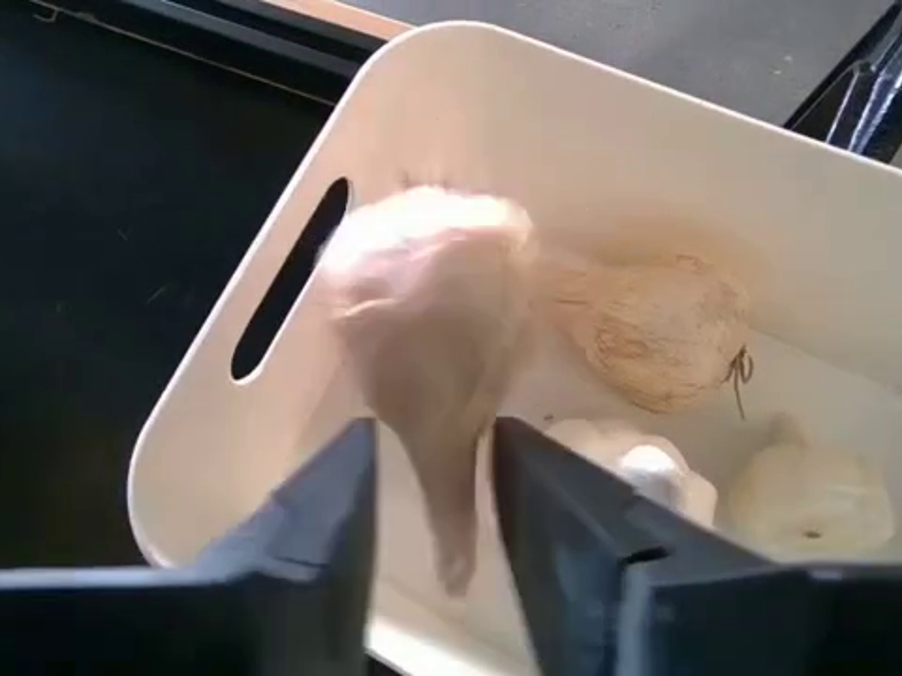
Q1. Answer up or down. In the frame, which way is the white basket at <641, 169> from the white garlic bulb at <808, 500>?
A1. up

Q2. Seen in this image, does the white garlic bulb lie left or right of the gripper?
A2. right

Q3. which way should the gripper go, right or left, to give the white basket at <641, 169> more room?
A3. left

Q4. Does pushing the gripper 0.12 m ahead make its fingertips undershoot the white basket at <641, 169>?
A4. no

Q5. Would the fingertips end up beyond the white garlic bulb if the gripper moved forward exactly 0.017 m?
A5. no

